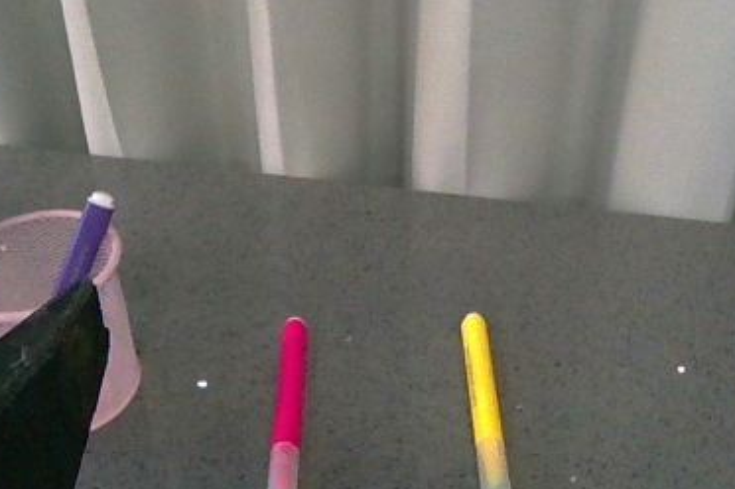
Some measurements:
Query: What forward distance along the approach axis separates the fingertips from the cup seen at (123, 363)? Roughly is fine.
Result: 10 inches.
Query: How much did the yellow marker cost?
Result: Can't tell from the photo.
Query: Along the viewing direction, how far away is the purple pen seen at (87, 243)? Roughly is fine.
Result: 16 inches.
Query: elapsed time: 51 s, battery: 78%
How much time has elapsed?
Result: 51 seconds have elapsed.
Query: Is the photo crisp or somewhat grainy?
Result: The photo looks somewhat grainy.
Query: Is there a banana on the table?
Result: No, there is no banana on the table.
